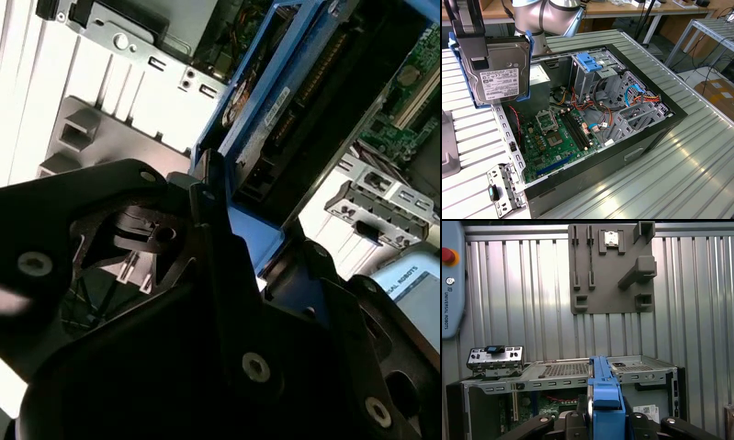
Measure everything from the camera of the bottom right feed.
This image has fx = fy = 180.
Operator: how far point (727, 422) from the blue carrier at (604, 399)
Robot: 538 mm or so.
Operator: Estimate the distance from the camera to point (634, 334).
Robot: Somewhere near 453 mm.
Operator: The grey fixture plate at (611, 276) and point (499, 356): distance?
Robot: About 305 mm.
